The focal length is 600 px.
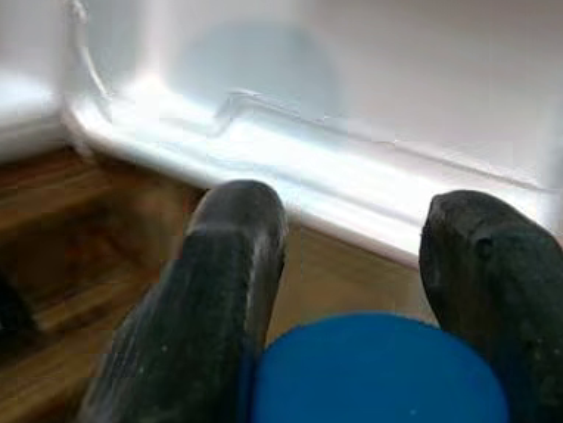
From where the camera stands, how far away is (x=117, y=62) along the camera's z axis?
1.343 feet

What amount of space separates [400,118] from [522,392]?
0.949ft

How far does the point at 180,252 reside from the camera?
73 mm

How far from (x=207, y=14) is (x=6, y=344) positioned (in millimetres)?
359

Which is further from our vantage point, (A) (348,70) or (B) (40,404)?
(B) (40,404)

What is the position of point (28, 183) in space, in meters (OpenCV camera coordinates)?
(-0.191, -0.022, 0.458)

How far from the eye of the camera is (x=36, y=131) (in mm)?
483

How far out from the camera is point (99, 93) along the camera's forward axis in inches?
15.64

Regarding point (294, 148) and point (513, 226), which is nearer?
point (513, 226)

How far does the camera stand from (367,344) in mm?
71

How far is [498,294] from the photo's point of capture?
2.76 inches

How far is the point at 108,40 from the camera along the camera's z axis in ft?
1.32

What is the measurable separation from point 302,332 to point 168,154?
0.30 metres

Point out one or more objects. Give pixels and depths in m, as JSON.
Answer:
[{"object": "bottle", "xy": [378, 416], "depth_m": 0.063}, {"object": "door shelf", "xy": [316, 158], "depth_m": 0.353}]

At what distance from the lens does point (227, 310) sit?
0.06 m

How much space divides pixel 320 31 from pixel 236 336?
0.31 metres

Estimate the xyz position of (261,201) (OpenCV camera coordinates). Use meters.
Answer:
(-0.003, -0.002, 0.088)

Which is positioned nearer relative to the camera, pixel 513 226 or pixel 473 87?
pixel 513 226
